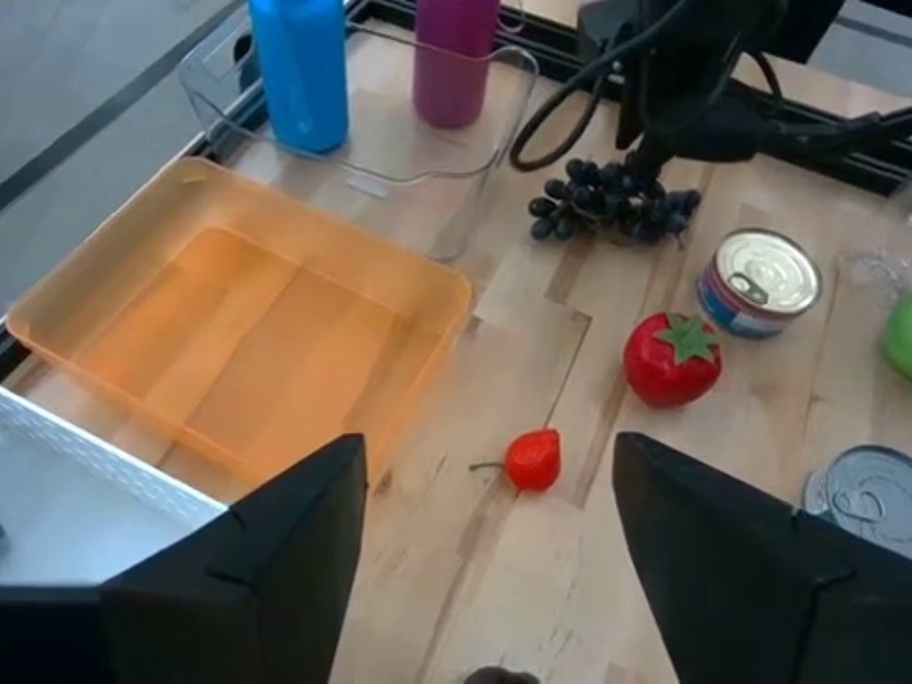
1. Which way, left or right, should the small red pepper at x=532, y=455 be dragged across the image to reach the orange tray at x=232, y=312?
left
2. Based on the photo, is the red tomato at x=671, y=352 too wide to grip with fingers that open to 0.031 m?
yes
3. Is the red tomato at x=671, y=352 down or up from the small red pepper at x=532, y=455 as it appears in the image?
up
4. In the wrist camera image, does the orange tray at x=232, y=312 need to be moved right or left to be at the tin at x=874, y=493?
right
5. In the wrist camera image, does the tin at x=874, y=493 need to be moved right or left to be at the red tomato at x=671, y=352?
left
